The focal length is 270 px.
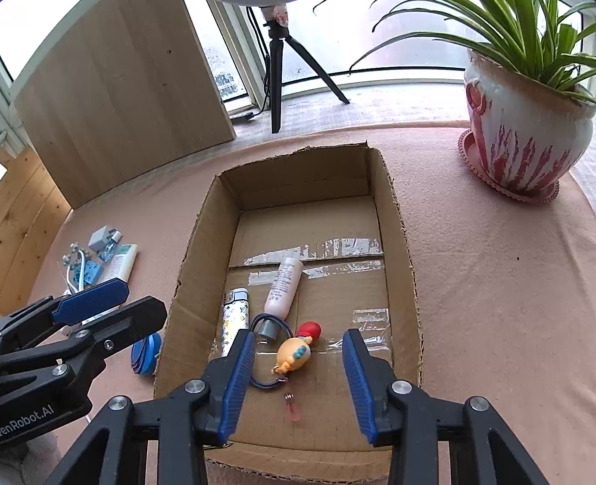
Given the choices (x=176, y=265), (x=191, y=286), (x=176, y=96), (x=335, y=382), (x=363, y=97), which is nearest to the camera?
(x=335, y=382)

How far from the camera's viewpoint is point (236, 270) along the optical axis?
0.858ft

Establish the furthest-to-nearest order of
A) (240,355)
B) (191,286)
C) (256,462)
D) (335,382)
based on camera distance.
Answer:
(191,286), (335,382), (256,462), (240,355)

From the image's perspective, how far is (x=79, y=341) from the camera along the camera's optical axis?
7.6 centimetres

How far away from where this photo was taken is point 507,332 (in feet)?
0.523

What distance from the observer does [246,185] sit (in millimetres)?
283

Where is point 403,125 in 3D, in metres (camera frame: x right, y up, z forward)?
(0.155, 0.177, 0.348)

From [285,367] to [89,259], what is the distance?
0.434 m

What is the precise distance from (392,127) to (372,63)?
0.754ft

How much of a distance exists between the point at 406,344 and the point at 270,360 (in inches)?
4.23

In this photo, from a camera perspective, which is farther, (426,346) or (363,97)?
(363,97)

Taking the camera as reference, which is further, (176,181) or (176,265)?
(176,181)

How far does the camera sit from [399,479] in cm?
3.8

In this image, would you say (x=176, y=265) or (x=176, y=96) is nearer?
(x=176, y=265)

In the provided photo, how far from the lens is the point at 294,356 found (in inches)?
6.79

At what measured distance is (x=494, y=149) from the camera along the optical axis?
20.8 cm

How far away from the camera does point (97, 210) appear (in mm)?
485

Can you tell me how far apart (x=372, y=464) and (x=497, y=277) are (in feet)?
0.610

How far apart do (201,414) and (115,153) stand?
0.593m

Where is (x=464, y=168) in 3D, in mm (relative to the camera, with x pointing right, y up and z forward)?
(203, 95, 272)

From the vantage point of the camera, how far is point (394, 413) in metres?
0.063

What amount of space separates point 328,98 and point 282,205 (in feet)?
0.991

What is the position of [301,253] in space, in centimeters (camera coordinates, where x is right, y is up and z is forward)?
(0.3, -1.1, 25.2)
